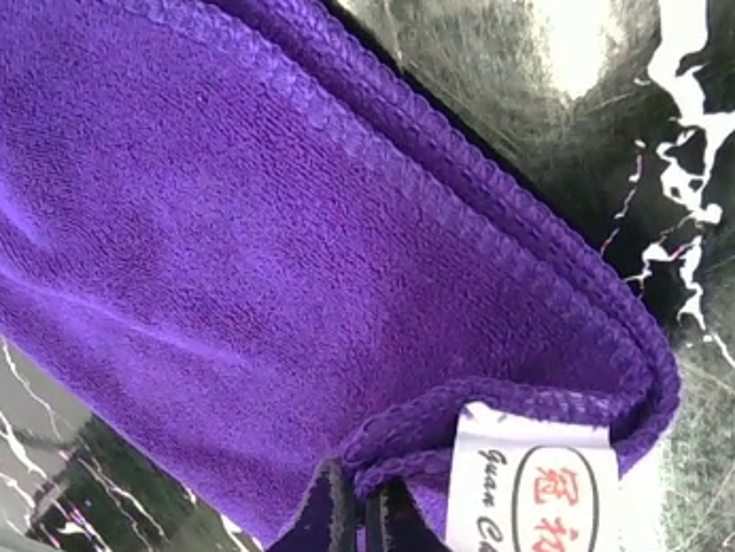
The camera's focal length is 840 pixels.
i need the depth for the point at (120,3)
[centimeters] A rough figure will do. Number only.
14
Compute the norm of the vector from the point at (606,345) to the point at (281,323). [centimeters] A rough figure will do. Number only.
7
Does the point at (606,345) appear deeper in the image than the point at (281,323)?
No.
